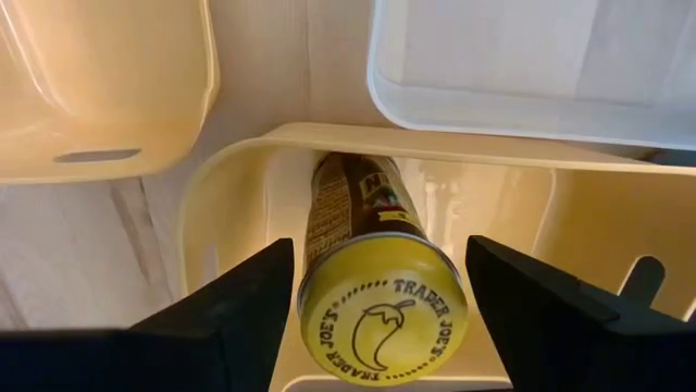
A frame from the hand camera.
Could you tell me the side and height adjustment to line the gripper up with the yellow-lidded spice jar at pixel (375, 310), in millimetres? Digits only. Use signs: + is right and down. (-3, 7)
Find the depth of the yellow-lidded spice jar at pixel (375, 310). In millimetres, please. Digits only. 96
